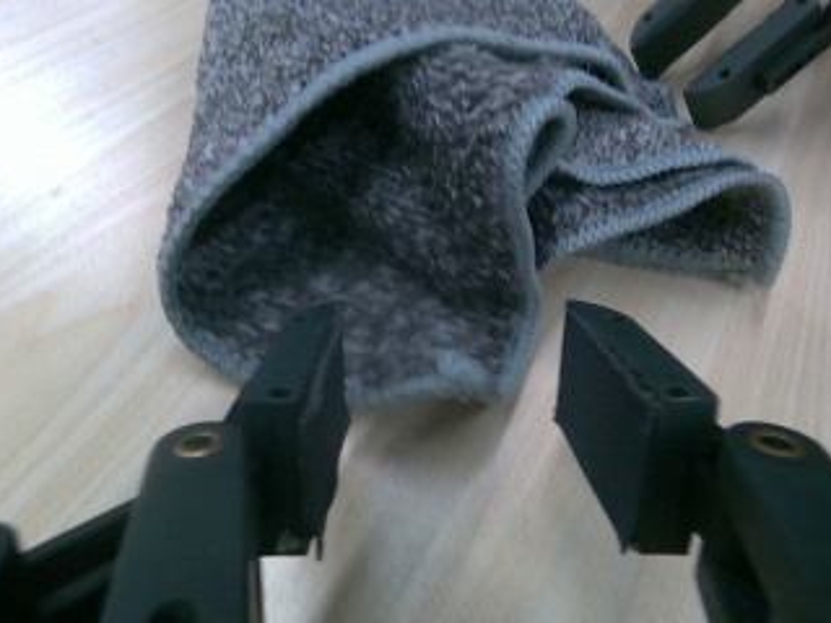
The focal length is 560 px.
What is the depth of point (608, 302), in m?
0.148
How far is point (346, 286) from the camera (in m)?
0.137
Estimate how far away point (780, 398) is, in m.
0.132
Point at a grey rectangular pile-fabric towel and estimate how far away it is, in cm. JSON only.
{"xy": [440, 144], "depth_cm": 11.2}
